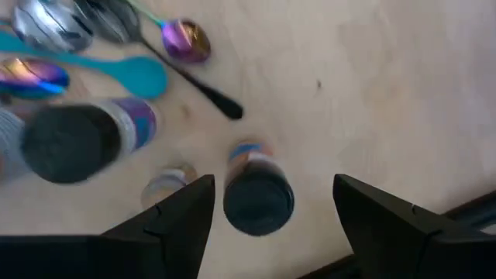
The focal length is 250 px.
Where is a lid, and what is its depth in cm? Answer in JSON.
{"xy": [259, 201], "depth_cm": 14.2}
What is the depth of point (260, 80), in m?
0.24
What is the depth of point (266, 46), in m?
0.23
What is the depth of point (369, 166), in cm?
26.0
